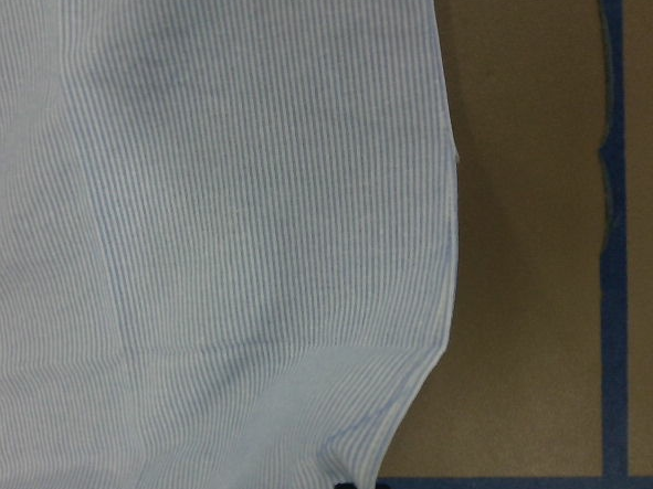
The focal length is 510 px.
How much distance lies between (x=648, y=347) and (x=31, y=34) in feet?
0.922

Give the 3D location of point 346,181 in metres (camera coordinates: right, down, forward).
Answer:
(0.008, -0.025, 0.205)

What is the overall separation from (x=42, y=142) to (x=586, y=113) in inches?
8.60

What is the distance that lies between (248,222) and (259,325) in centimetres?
4.4

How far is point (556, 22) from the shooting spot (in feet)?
0.618

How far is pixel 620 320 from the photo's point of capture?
0.204 m

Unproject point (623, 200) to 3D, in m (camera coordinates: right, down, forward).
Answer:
(0.113, -0.017, 0.196)

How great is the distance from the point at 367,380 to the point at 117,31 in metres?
0.169

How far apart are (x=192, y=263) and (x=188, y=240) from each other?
0.033 ft

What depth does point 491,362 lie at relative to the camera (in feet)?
0.701

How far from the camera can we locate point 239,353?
0.219 m

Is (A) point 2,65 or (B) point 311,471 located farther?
(A) point 2,65

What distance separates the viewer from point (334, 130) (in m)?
0.202

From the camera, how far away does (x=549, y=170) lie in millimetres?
198

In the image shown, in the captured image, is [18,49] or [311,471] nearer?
[311,471]

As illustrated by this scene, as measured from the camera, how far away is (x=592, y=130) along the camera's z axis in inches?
7.60

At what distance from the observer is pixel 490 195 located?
0.664 ft

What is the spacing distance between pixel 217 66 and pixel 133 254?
87 millimetres

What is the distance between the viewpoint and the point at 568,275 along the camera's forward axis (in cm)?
20.3

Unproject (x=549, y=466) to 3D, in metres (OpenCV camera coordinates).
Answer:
(0.094, 0.094, 0.218)

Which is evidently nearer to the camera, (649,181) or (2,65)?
(649,181)
